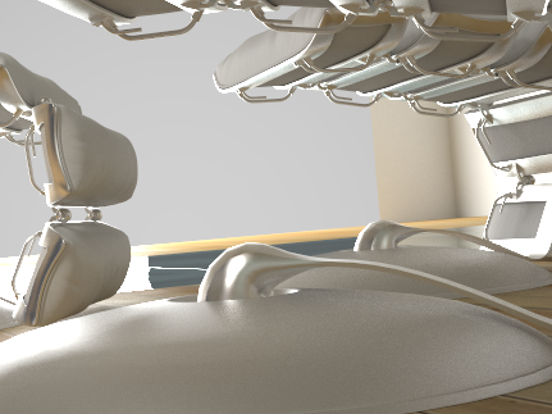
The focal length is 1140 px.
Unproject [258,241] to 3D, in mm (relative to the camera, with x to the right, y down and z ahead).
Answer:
(-97, 181, 5980)

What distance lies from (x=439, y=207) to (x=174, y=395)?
794 centimetres

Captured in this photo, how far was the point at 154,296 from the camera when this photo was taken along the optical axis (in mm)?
2088

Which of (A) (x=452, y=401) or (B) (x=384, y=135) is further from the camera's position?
(B) (x=384, y=135)

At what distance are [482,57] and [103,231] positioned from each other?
0.65 metres

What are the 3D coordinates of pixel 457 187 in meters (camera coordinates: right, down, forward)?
(1.34, -0.14, 8.60)

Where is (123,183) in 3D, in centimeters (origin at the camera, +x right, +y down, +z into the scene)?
(-24, -4, 179)

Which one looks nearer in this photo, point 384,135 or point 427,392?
point 427,392

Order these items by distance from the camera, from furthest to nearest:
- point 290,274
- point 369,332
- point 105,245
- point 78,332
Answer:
point 105,245 → point 290,274 → point 78,332 → point 369,332

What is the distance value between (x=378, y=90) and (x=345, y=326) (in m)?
1.20

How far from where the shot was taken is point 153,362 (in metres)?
0.78

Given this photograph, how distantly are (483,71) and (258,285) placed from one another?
88cm

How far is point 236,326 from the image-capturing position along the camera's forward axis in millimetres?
828

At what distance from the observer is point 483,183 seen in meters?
8.31

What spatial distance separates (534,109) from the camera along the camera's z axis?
191 cm

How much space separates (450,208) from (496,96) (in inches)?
265

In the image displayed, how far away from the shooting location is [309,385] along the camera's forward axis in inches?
29.1

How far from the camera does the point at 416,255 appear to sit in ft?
5.53

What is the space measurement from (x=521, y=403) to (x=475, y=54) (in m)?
0.98

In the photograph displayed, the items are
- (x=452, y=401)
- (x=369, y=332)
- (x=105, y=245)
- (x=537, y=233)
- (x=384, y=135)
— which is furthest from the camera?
(x=384, y=135)

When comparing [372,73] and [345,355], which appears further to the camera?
[372,73]

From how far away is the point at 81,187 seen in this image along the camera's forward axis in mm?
1462

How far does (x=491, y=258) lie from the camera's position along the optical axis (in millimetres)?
1697
